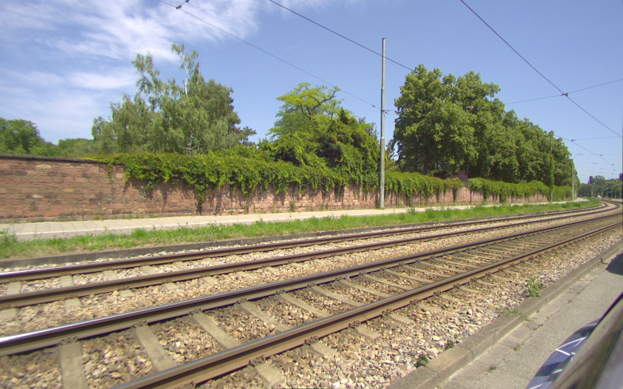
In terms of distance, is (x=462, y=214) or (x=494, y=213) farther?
(x=494, y=213)

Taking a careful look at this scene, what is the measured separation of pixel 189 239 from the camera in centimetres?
817

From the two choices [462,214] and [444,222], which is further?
[462,214]

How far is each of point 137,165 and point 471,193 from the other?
108 feet

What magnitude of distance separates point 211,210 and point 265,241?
19.5 feet

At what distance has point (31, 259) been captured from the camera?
6.02 metres

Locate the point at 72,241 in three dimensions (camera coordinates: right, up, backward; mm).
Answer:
(-5197, -1078, -7119)

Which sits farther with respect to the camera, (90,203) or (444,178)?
(444,178)

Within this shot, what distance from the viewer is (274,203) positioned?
16783mm

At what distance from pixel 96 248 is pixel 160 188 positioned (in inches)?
256

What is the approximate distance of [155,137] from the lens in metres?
27.6

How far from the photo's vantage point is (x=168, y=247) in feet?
24.9

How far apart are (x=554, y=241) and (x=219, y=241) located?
1094cm

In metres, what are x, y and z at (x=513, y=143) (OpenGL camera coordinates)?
(27.41, 6.03, -42.75)

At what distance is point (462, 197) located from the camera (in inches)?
1297

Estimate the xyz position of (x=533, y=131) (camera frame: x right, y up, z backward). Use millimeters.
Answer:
(41428, 10427, -58956)

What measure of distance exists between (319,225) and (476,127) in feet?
105

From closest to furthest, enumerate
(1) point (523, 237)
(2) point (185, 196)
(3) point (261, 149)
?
(1) point (523, 237), (2) point (185, 196), (3) point (261, 149)

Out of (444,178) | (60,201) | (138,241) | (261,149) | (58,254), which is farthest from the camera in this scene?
(444,178)

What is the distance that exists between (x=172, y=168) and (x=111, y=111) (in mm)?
30118

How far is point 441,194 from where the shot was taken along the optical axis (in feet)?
97.0

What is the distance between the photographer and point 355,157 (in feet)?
68.4

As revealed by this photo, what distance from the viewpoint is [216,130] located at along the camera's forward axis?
2847 cm
